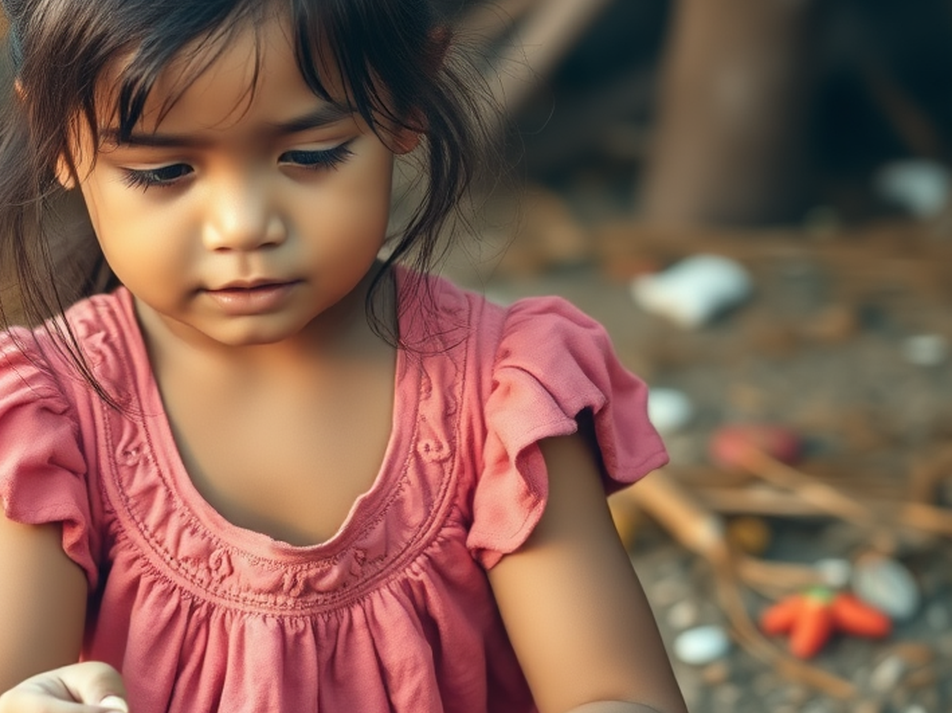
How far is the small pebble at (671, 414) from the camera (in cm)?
254.9
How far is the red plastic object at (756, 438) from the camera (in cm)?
242.4
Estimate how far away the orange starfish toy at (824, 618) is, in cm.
206.6
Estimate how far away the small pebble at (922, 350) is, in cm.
275.8
